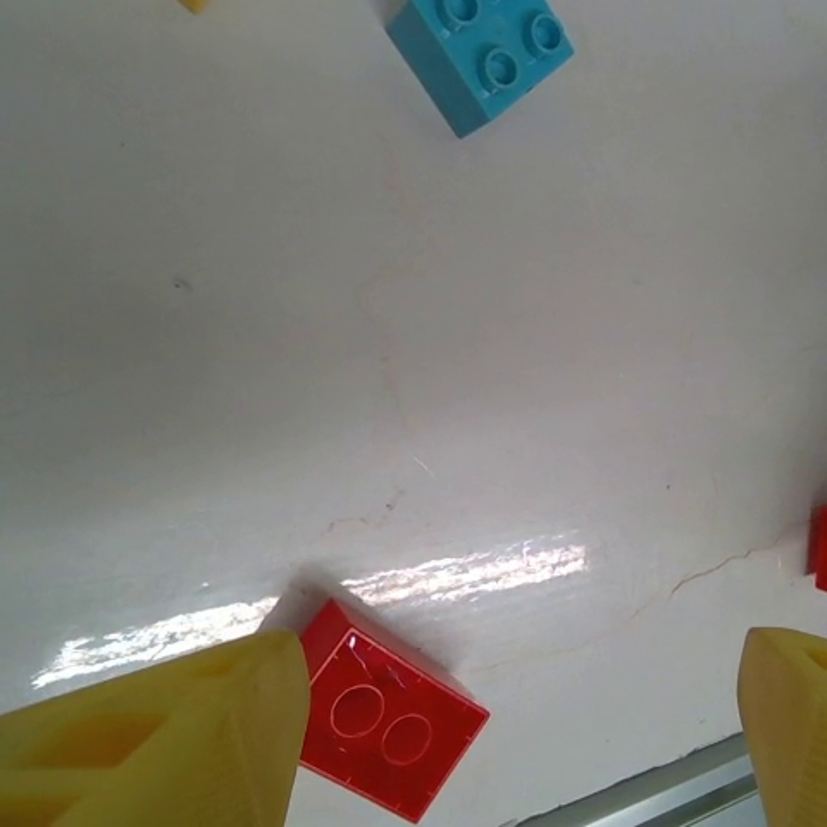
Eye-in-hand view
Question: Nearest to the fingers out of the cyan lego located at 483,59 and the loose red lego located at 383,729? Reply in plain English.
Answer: Comparing distances from the fingertips to the cyan lego located at 483,59 and to the loose red lego located at 383,729, the shorter one belongs to the loose red lego.

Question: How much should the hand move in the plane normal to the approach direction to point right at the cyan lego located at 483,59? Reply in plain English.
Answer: To center the cyan lego located at 483,59 on the tool axis, the gripper moves 0.9 cm left and 7.8 cm up.

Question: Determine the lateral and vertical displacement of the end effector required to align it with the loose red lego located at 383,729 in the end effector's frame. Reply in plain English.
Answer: The in-plane displacement from the gripper axis to the loose red lego located at 383,729 amounts to 3.2 cm left and 6.5 cm down.

